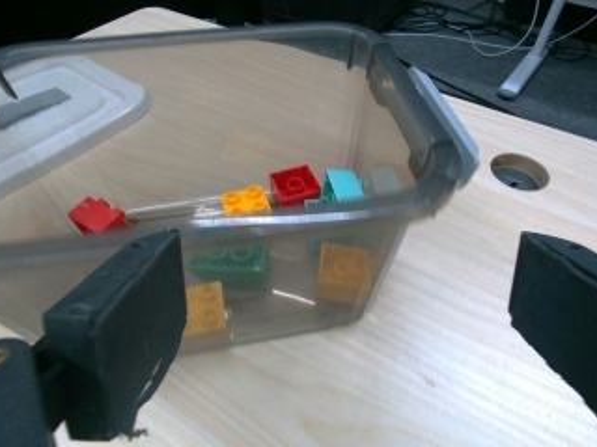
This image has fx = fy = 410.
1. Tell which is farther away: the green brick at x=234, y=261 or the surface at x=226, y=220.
green brick at x=234, y=261
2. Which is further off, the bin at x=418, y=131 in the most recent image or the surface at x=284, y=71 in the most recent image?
surface at x=284, y=71 in the most recent image
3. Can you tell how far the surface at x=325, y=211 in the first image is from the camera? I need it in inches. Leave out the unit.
5.8
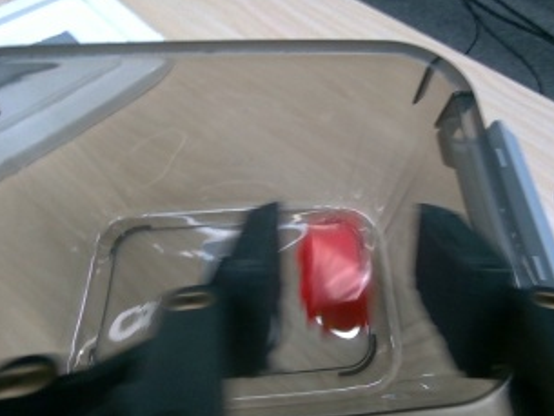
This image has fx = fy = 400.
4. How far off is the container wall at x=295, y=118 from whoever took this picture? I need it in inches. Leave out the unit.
8.6
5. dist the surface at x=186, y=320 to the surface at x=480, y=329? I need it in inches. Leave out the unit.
2.1
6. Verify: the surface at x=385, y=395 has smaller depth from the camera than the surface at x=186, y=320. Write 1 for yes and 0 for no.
0
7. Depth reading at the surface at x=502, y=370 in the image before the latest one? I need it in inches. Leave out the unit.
9.3
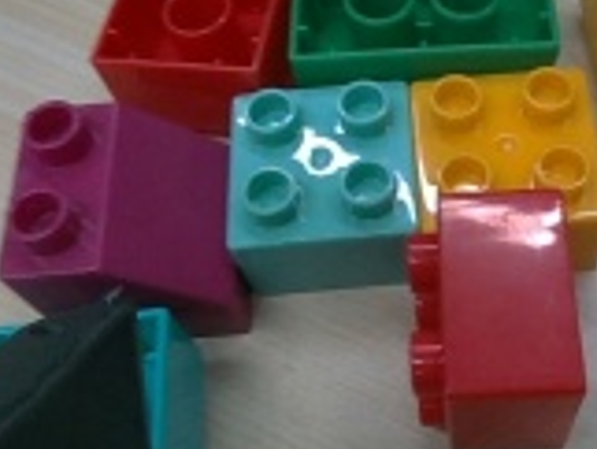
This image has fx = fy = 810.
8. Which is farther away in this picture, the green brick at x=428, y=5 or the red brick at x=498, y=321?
green brick
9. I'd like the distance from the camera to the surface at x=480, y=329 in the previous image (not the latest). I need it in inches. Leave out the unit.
2.8
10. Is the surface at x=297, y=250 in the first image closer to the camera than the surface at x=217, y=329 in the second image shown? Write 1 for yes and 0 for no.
0
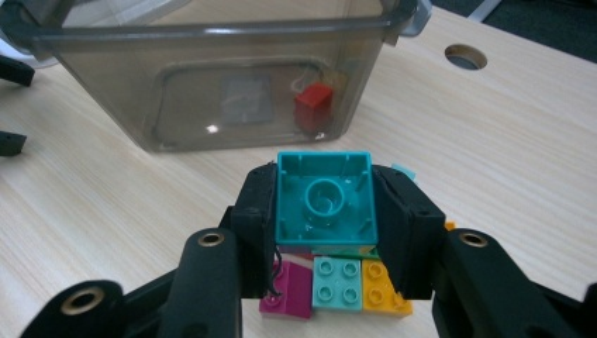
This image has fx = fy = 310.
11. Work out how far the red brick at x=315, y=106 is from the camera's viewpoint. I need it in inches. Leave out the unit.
9.3
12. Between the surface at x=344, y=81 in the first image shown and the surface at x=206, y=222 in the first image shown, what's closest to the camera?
surface at x=206, y=222 in the first image shown
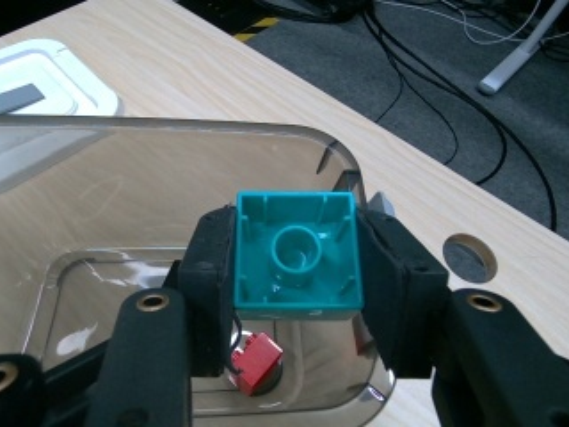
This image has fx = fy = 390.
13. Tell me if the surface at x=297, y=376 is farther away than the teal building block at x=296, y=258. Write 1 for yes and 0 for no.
1
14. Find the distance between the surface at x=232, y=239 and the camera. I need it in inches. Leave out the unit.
3.4
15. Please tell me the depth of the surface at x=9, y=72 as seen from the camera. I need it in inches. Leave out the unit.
15.4
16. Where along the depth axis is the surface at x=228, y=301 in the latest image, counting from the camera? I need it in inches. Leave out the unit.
3.1
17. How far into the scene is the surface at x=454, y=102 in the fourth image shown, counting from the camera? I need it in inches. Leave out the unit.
12.7
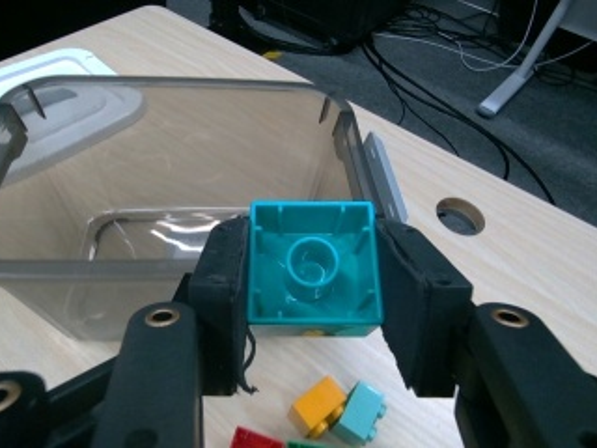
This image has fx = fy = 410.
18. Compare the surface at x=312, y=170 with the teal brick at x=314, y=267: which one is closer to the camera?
teal brick at x=314, y=267
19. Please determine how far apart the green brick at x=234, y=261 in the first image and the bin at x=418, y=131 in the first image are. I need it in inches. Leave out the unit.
4.0
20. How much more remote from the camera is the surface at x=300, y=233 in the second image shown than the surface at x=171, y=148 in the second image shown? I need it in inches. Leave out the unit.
1.4
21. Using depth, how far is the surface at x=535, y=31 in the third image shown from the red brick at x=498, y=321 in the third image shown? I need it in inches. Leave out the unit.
2.6
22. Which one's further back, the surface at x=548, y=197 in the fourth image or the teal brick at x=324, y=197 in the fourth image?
surface at x=548, y=197 in the fourth image
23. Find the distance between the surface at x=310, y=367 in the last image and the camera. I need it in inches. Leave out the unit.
12.0
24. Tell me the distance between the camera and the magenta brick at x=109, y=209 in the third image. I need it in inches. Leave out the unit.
5.2
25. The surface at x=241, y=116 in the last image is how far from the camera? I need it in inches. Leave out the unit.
12.3
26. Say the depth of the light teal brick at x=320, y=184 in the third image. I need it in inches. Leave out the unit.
5.4
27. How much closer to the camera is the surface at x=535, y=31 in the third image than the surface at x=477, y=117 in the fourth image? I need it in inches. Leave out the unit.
6.4
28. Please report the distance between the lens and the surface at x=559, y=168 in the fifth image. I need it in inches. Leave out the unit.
54.6
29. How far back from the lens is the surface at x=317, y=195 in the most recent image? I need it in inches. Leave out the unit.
13.3
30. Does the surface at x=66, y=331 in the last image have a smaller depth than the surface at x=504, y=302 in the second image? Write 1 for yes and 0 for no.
0
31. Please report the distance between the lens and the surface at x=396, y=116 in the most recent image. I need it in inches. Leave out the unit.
62.5
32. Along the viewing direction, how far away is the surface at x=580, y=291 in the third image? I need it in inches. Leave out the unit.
5.5
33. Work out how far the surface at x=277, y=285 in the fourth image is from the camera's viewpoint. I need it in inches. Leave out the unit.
7.4
